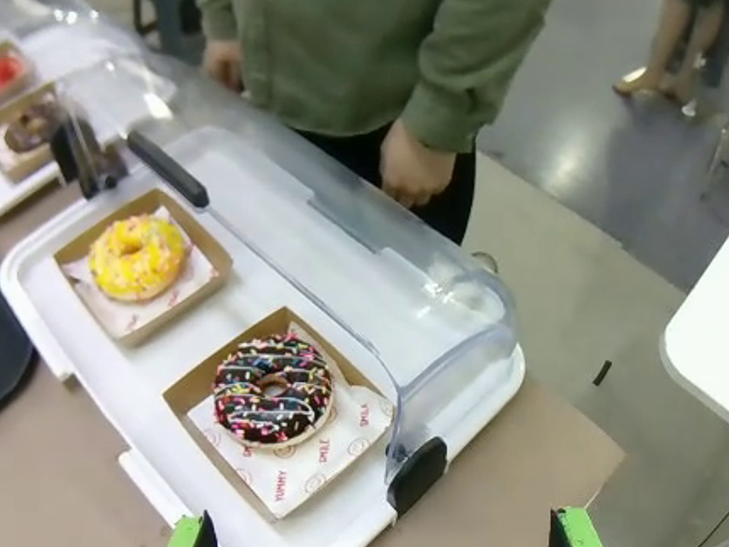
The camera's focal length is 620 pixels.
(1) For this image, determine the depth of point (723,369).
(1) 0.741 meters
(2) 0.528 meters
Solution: 2
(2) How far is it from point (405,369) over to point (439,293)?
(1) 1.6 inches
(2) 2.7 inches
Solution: 2
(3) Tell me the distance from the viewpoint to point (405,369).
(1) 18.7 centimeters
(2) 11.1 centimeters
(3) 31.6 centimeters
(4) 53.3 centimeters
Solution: 3
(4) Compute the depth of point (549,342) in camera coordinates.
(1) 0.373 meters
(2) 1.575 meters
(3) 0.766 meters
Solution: 2
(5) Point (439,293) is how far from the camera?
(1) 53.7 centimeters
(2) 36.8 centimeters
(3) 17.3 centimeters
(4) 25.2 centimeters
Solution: 2
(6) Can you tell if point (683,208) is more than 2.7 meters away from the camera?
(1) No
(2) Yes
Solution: 1
